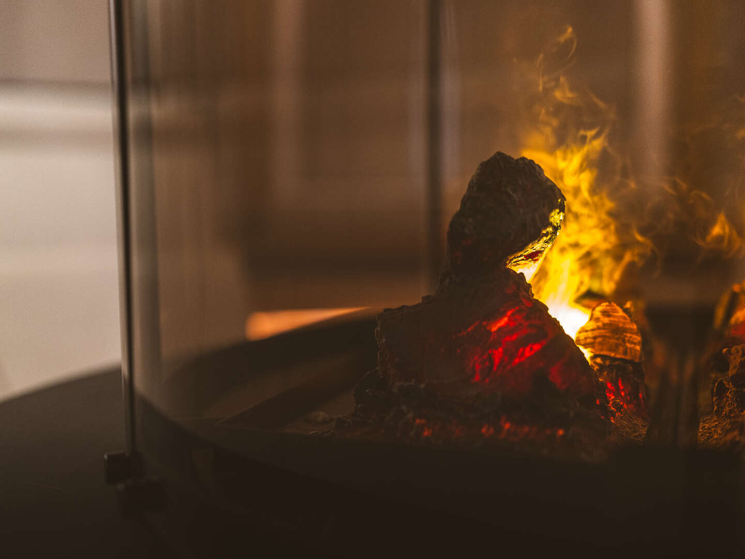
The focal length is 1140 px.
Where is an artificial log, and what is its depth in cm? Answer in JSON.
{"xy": [487, 327], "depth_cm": 73.2}
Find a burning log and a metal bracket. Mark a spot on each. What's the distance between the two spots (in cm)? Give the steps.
Burning log: at (480, 340), depth ≈ 73.1 cm
Metal bracket: at (133, 484), depth ≈ 76.3 cm
Difference in the image plane ≈ 24.8 cm
Depth difference = 76.3 − 73.1 = 3.2 cm
Total distance = √(difference in the image plane² + depth difference²) = √(24.8² + 3.2²) = 25.0 cm
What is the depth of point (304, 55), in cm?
75.2
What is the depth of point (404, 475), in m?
0.642
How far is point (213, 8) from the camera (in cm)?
74.6
